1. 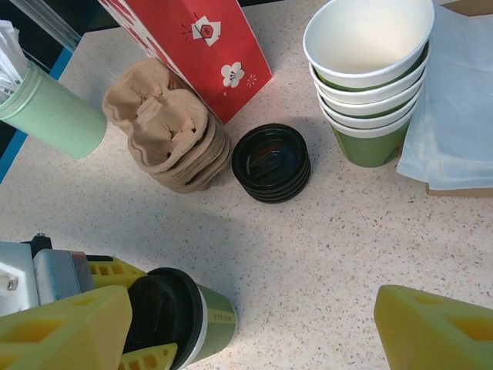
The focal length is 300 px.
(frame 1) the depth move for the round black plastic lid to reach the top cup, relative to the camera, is closer
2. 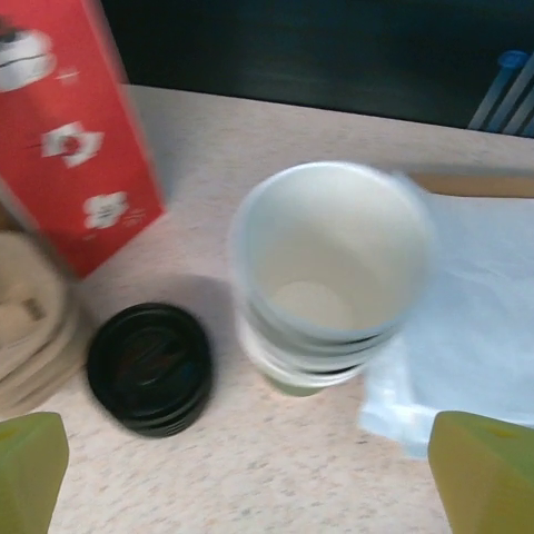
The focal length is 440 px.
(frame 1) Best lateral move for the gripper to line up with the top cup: right.
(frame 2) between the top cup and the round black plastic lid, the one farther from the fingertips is the round black plastic lid.
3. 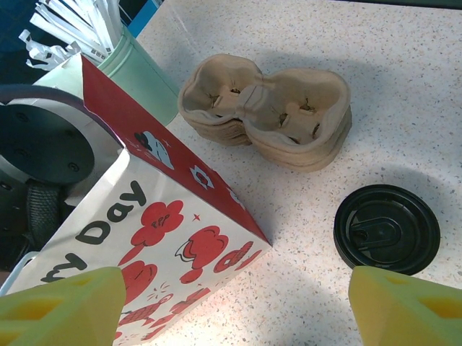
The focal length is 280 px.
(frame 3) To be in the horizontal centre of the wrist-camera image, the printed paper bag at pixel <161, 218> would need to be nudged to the right.
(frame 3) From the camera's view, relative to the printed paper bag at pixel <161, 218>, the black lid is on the right.
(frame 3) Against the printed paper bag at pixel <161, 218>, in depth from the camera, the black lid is farther.
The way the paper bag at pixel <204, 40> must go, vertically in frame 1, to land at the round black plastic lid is down.
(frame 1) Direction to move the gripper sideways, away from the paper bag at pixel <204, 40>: right.
